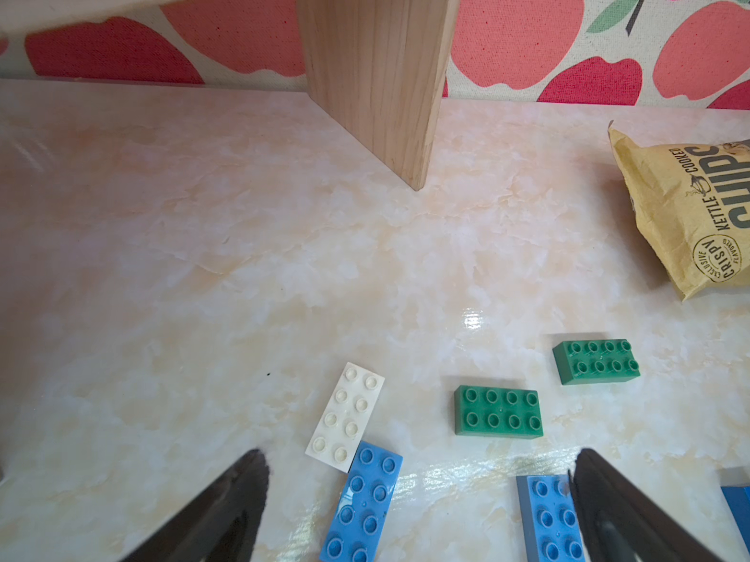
Input: Pulling a blind down over this picture from the top, which disappears first: the blue brick seen at [361, 507] or the white brick seen at [345, 416]?
[a] the white brick [b] the blue brick
Output: a
Input: With a dark bar growing down from the image's top, would the blue brick seen at [361, 507] stay uncovered longer than the white brick seen at [345, 416]?
[a] yes [b] no
Output: a
